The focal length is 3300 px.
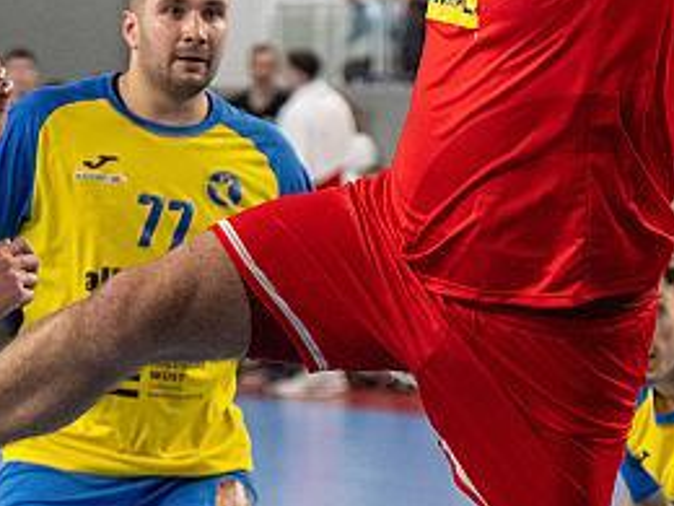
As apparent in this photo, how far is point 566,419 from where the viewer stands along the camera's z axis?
5910 mm

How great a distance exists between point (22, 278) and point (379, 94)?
1726 centimetres

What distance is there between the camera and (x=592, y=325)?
5883 mm

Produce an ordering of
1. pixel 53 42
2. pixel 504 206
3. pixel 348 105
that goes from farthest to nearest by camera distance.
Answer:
pixel 53 42
pixel 348 105
pixel 504 206

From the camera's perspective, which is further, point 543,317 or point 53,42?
point 53,42

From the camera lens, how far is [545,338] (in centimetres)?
584

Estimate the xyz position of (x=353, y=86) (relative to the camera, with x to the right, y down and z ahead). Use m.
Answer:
(0.12, -1.18, 23.52)

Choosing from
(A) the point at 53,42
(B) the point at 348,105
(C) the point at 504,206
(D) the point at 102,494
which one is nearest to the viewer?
(C) the point at 504,206

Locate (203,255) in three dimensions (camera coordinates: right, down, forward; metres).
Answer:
(-0.24, 0.00, 5.82)

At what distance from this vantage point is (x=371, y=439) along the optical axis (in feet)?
58.3

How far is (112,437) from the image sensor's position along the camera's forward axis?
7.15 m

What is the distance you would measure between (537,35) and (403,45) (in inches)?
682

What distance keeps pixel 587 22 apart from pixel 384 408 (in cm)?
1403

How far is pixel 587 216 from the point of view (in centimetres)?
575

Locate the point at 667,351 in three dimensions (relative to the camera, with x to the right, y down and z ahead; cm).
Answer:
(69, 20, 685)

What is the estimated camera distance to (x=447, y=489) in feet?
51.0

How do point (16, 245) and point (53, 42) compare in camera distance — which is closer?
point (16, 245)

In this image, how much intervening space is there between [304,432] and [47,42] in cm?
995

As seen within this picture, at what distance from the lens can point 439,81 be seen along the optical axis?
588 centimetres

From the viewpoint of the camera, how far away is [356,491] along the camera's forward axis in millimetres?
15293

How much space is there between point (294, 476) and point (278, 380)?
16.1 ft

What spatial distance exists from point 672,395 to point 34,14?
20845 mm

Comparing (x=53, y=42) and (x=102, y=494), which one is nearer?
(x=102, y=494)
